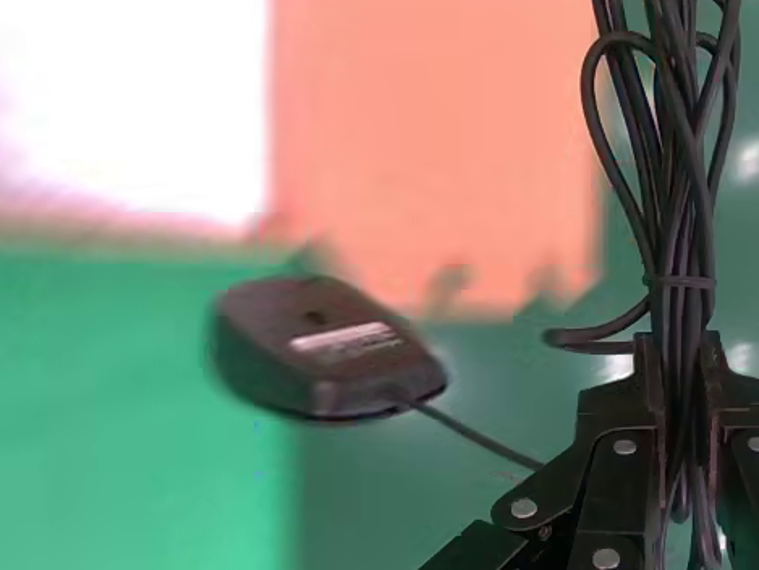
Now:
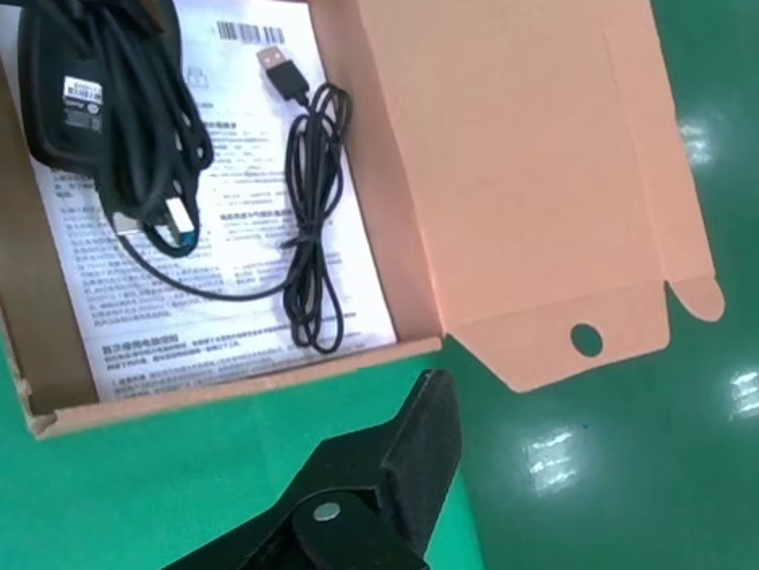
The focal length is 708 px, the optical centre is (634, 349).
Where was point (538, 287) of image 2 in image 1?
[446, 218]
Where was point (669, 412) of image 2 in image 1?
[539, 369]
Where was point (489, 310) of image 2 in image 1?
[392, 226]
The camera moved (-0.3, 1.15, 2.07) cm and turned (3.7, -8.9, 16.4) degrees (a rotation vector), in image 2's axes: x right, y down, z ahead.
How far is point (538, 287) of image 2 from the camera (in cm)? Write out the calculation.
Match in image 1: (446, 218)
Lens distortion: small
Corrected for the turn = (446, 218) rotated by (-3.7, 8.9, -16.4) degrees = (538, 308)
Disparity in y = 308 - 287 = 21 px
Pixels from centre = 308 - 349 = -41 px
Depth = (focal length * move down - pixels from centre * move ahead) / disparity = (708 * 1.15 - (-41) * 2.07) / 21 = (814.2 - (-84.87)) / 21 = 899.07 / 21 = 42.8 cm
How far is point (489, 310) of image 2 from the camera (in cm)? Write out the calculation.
Match in image 1: (392, 226)
Lens distortion: small
Corrected for the turn = (392, 226) rotated by (-3.7, 8.9, -16.4) degrees = (492, 331)
Disparity in y = 331 - 310 = 21 px
Pixels from centre = 331 - 349 = -18 px
Depth = (focal length * move down - pixels from centre * move ahead) / disparity = (708 * 1.15 - (-18) * 2.07) / 21 = (814.2 - (-37.26)) / 21 = 851.46 / 21 = 40.5 cm
